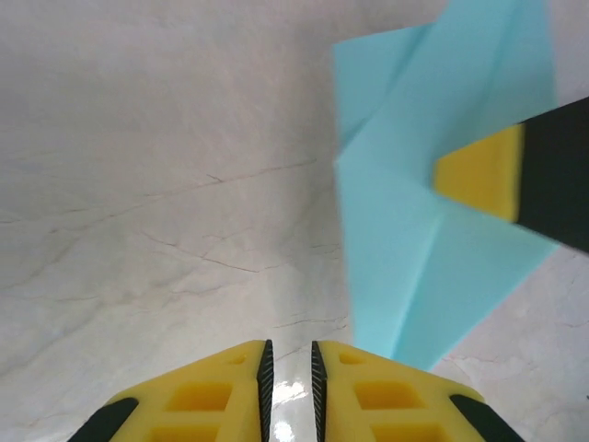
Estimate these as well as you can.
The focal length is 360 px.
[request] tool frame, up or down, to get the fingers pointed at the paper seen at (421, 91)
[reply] up
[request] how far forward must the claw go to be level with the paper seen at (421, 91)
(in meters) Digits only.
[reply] 0.105
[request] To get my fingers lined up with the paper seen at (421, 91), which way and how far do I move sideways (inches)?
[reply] right: 2.4
